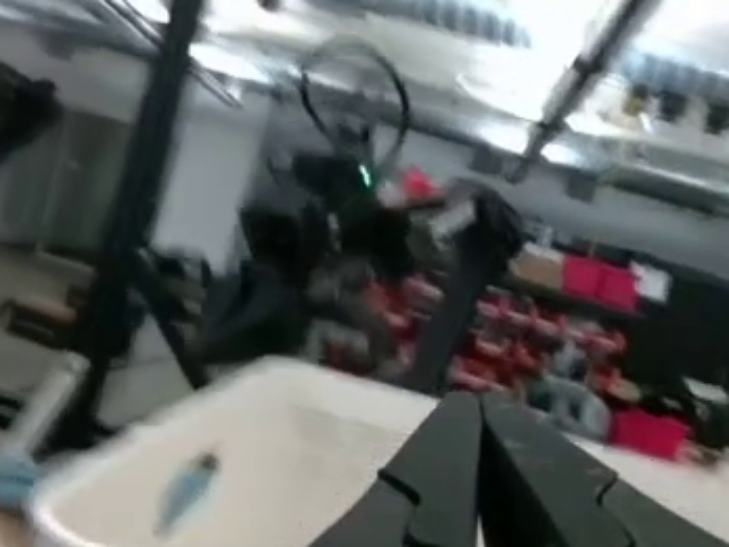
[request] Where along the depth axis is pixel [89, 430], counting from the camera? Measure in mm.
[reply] 760mm.
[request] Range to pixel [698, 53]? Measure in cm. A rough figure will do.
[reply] 318cm.
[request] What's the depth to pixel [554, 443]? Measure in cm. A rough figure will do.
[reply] 8cm.
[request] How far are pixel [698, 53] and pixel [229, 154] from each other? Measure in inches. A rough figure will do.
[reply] 120in.
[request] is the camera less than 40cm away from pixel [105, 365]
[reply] Nope.
